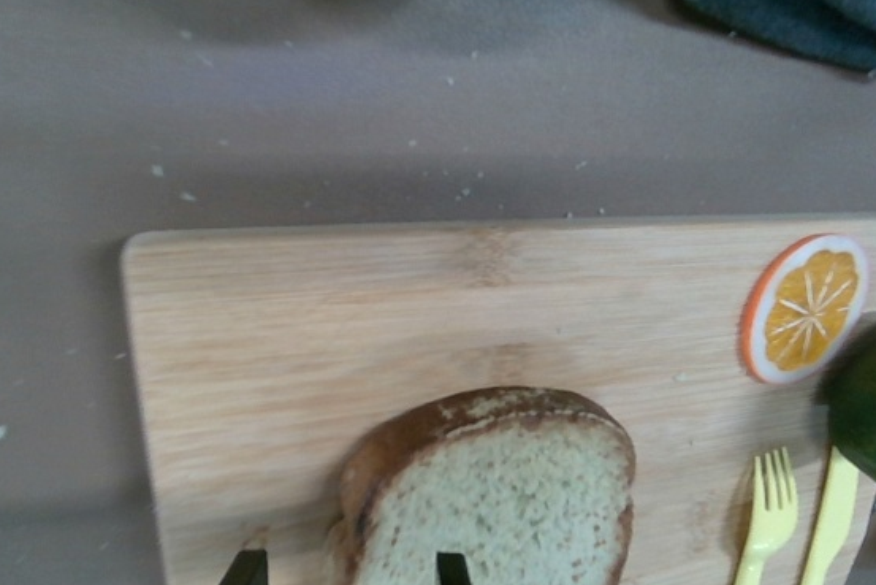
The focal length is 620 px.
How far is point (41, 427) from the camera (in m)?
0.169
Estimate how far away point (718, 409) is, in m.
0.235
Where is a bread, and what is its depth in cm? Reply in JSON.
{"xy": [512, 479], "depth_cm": 19.0}
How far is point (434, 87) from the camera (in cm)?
17.0
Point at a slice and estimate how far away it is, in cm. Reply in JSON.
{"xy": [808, 298], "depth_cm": 22.3}
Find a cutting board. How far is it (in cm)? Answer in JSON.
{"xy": [281, 341], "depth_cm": 16.8}
